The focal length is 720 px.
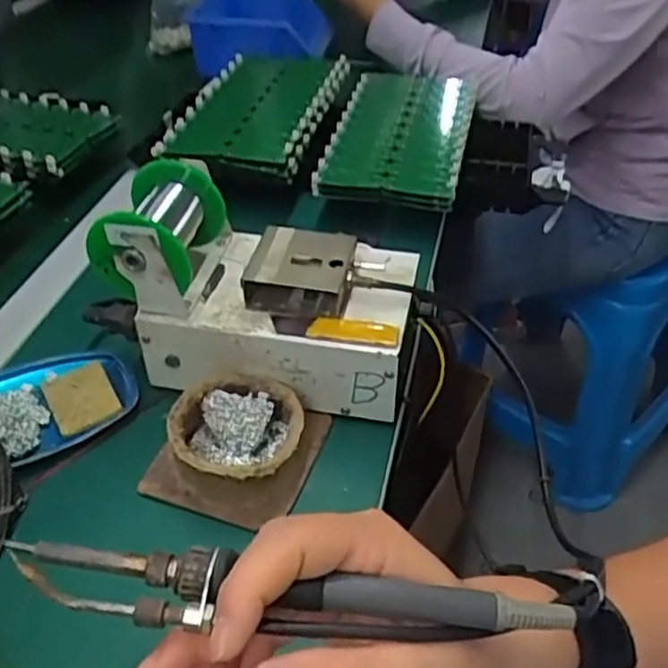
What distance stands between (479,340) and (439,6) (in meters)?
0.629

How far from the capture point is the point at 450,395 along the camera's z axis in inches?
40.29

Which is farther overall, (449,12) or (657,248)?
(449,12)

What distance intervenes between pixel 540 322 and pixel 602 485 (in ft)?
1.112

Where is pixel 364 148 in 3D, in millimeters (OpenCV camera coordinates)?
(48, -286, 1103)

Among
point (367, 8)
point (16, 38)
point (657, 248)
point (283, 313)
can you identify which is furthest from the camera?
point (16, 38)

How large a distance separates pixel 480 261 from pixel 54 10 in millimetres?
839

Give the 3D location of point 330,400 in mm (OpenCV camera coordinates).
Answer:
(-2, 45, 485)

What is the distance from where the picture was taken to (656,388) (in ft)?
4.978

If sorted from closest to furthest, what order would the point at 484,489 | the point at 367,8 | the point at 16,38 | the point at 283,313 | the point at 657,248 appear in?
the point at 283,313, the point at 367,8, the point at 657,248, the point at 484,489, the point at 16,38

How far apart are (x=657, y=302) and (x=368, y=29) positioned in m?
0.605

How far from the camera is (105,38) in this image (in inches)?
47.55

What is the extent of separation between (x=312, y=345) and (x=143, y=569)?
0.215m

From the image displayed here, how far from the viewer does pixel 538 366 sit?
154.3cm

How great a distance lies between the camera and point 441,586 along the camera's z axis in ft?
0.874

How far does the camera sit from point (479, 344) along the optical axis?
1.483 meters

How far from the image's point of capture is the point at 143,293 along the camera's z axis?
462 mm

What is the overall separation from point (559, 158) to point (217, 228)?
1.285 feet

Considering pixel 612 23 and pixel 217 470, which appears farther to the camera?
pixel 612 23

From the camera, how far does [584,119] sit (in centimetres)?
98.3

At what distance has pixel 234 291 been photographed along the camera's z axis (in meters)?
0.489

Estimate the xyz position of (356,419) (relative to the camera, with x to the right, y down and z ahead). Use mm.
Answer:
(16, 59, 491)

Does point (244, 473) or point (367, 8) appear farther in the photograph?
point (367, 8)
